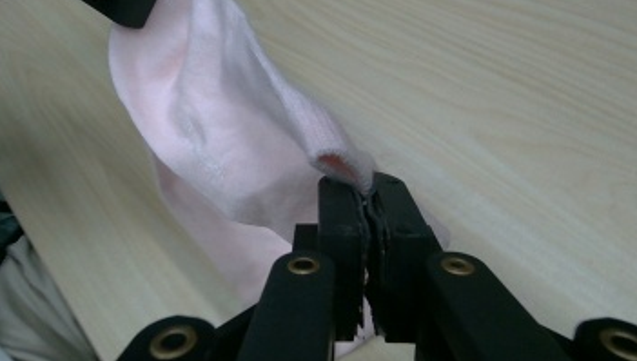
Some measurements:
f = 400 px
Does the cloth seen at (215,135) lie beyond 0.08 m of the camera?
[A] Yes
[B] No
A
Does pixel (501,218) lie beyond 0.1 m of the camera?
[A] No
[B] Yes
B
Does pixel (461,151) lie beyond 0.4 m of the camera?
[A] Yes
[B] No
B
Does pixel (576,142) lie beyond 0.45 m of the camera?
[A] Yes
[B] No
B
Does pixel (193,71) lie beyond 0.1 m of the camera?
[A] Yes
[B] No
A
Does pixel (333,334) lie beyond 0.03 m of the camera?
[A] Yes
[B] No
A
